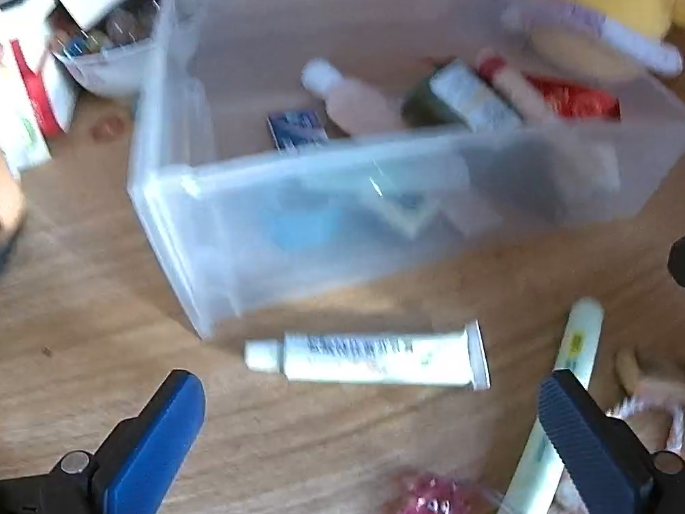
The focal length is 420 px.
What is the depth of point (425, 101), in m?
0.20
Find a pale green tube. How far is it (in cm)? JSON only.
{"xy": [536, 472], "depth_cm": 11.9}
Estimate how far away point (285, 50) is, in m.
0.22
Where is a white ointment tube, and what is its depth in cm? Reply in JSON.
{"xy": [372, 358], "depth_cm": 14.2}
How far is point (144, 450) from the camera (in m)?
0.07
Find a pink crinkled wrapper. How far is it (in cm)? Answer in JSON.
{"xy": [431, 510], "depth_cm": 11.6}
